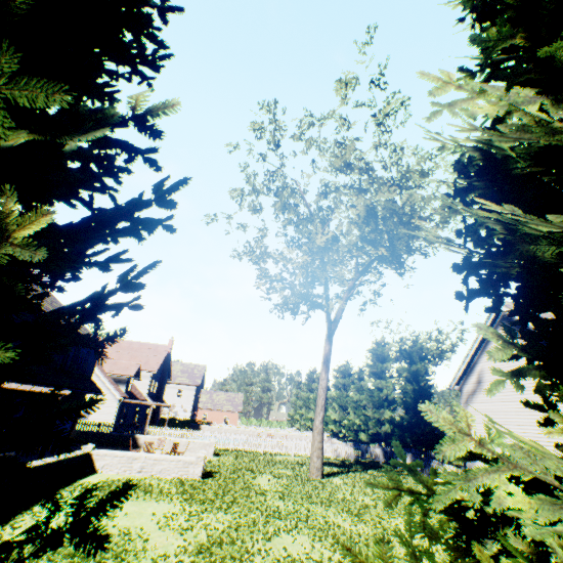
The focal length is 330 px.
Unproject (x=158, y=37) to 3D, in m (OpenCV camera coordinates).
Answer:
(-0.90, -1.80, 2.46)

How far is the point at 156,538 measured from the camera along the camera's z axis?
8932mm

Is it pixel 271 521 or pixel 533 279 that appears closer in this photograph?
pixel 533 279

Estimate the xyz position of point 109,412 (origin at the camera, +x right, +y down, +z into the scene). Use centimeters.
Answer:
(-1630, 1242, 3180)

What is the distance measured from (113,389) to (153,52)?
3512 cm

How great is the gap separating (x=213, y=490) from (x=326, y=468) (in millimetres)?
11954

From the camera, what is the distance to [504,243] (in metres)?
2.37

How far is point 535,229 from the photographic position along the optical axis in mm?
2070

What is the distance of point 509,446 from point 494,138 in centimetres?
215

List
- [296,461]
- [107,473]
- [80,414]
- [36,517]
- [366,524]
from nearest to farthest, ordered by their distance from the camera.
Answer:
[80,414], [36,517], [366,524], [107,473], [296,461]

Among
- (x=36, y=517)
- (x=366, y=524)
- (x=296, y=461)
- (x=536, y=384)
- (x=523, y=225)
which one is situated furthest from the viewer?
(x=296, y=461)

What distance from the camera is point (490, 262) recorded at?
8.03ft

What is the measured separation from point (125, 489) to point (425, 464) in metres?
25.9

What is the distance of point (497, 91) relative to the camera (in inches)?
125

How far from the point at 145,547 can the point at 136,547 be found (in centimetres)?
22

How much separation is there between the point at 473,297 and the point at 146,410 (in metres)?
46.8

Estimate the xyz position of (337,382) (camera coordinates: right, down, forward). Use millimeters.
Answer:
(9488, 16876, 54385)

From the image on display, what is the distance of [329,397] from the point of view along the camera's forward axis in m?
53.8

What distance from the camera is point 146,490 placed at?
12.4 meters

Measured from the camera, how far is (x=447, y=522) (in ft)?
7.67

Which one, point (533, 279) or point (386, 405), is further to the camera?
point (386, 405)

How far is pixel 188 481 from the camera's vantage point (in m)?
14.3
